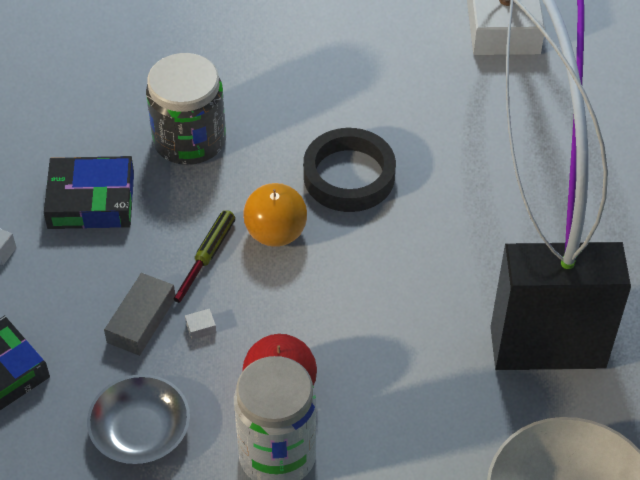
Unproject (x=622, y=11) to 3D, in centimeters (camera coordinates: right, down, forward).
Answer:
(37.1, -28.0, 172.9)

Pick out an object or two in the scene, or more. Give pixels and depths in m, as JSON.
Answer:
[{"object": "jar", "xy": [275, 419], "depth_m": 1.238}, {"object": "box", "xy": [89, 192], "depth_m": 1.516}]

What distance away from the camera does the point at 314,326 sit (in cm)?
144.7

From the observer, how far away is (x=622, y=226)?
5.008 feet

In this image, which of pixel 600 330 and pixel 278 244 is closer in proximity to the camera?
pixel 600 330

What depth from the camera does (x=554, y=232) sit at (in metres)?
1.521

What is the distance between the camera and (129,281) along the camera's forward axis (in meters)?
1.481

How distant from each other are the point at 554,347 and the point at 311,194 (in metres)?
0.330

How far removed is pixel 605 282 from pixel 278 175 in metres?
0.424

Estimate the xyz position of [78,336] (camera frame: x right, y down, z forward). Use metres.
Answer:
(-0.246, 0.098, 1.439)

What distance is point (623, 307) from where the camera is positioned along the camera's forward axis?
1.329 m

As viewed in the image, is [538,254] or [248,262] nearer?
[538,254]

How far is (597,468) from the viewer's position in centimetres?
133.9

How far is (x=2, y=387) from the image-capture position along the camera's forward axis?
1.369 meters

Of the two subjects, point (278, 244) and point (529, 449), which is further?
point (278, 244)

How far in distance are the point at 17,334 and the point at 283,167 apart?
0.357 m

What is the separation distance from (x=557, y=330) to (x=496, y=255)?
6.54 inches

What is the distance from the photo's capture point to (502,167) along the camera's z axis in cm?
157.7
